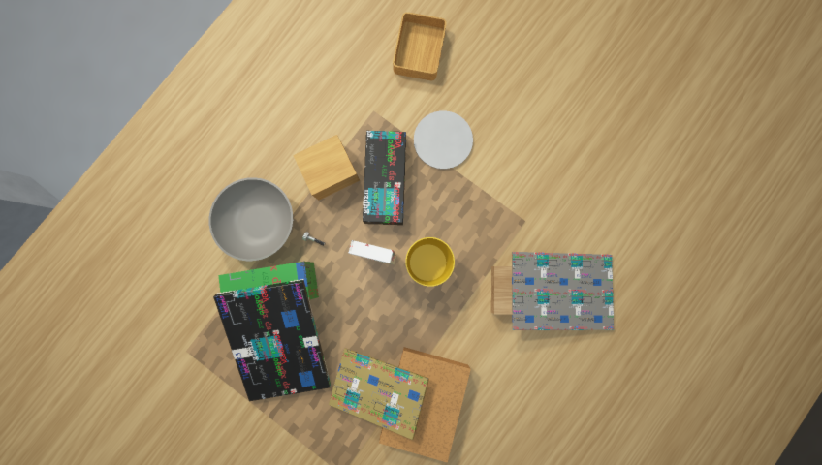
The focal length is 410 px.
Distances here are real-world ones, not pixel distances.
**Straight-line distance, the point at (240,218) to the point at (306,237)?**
11.2 cm

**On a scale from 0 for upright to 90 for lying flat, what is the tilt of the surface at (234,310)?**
66°

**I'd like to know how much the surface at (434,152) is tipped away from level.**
0°

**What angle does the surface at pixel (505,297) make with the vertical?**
90°

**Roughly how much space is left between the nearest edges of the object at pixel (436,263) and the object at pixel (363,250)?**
1.6 cm

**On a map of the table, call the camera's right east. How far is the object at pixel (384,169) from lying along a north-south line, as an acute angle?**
1°

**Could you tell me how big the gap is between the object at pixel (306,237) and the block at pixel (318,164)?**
5.3 cm

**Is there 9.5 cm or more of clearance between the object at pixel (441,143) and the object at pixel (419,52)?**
no

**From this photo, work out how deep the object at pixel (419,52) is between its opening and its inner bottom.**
2.3 cm

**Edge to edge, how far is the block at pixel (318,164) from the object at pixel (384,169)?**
1.0 cm

